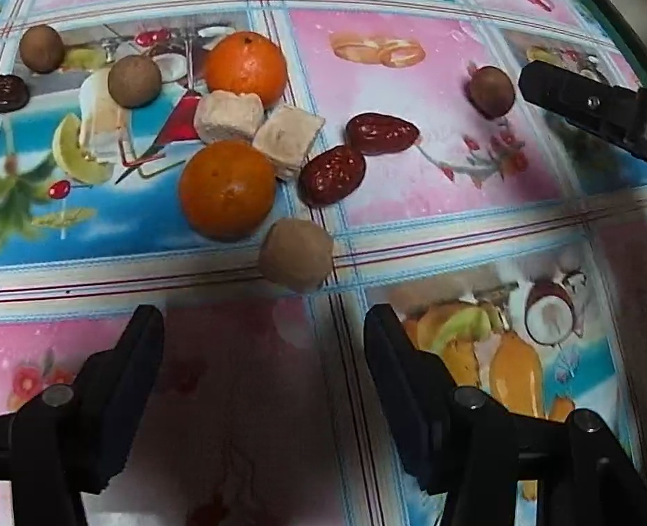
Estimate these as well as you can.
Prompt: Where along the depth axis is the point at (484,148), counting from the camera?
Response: about 0.193 m

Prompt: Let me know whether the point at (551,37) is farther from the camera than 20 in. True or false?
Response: false

